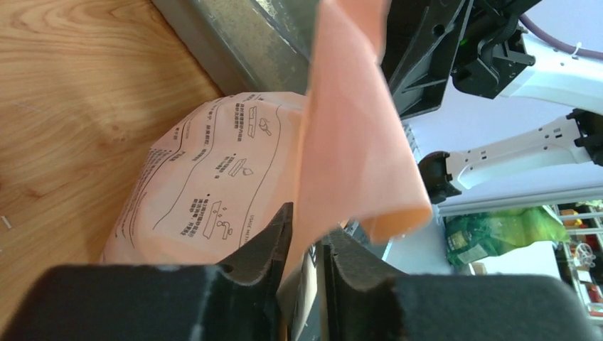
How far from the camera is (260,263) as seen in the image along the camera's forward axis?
0.080m

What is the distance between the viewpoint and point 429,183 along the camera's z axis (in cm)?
59.6

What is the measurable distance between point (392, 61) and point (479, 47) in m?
0.117

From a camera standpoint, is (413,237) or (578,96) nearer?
(578,96)

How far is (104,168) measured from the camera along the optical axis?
0.826ft

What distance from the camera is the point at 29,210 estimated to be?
209 millimetres

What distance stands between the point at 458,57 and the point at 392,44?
109mm

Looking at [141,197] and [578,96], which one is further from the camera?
[578,96]

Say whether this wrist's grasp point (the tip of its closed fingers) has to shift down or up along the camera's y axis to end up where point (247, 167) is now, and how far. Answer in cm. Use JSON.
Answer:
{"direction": "up", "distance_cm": 2.2}

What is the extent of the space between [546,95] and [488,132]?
1.669 feet

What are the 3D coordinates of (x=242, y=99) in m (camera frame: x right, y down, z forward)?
(-0.053, -0.061, 0.253)

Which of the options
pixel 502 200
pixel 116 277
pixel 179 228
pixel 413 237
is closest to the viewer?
pixel 116 277

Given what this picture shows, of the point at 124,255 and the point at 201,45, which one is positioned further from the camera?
the point at 201,45

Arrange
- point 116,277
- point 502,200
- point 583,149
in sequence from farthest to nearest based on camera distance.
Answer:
point 502,200, point 583,149, point 116,277

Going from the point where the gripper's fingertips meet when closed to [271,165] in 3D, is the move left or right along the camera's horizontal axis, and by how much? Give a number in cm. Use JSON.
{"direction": "left", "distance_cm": 2.3}

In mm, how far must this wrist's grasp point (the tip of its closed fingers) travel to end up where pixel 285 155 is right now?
79

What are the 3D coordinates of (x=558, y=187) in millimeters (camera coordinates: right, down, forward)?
(656, 36, 792)

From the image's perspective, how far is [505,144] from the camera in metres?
0.511

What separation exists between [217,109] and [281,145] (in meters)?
0.062

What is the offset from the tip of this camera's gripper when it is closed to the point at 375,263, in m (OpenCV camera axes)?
(0.020, 0.007, -0.067)

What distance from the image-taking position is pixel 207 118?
0.779ft

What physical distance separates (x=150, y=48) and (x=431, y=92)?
270mm

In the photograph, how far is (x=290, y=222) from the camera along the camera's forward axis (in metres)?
0.119

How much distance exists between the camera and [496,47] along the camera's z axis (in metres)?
0.316

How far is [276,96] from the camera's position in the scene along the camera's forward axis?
267 millimetres

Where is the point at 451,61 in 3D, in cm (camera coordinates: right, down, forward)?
(11.1, -8.6, 23.5)

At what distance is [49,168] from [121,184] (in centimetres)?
5.0
